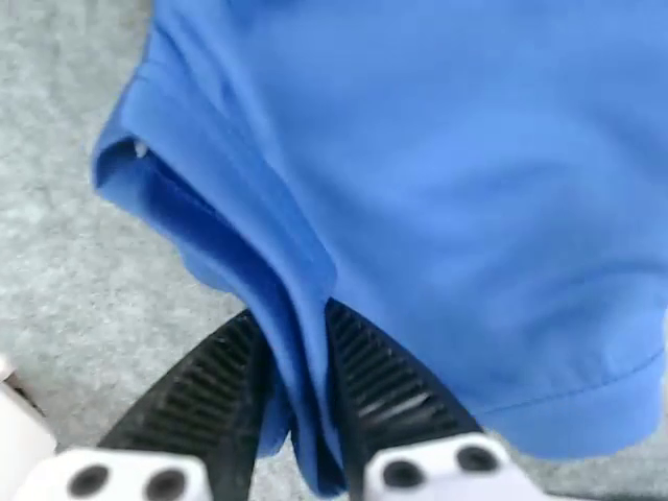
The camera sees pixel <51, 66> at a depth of 14 centimeters.
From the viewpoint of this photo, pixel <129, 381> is 20 centimeters away.
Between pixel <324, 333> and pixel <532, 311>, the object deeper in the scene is pixel <532, 311>.
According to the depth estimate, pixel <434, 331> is 16 centimeters from the camera.
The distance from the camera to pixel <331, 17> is 12 centimeters.
